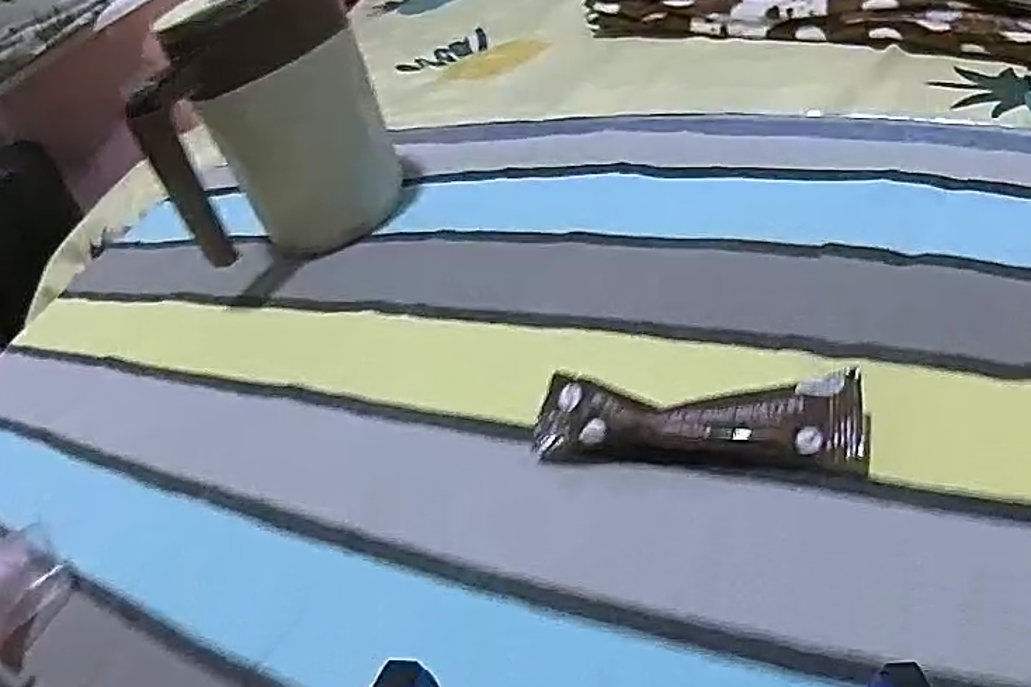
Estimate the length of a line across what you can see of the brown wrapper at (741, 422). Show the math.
Physical size ≈ 9.4 cm
Opposite edges: (537, 422), (867, 422)
Size in pixels = 867 - 537 = 330 px
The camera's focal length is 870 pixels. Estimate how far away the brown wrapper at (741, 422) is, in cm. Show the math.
Distance from the camera = focal length · physical size / size in pixels = 870 · 9.4 / 330 = 24.8 cm
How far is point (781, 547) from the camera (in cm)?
21.0
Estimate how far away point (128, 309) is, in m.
0.41
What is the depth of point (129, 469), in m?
0.30
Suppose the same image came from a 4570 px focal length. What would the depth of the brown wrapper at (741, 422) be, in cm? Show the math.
Distance from the camera = focal length · physical size / size in pixels = 4570 · 9.4 / 330 = 130.2 cm
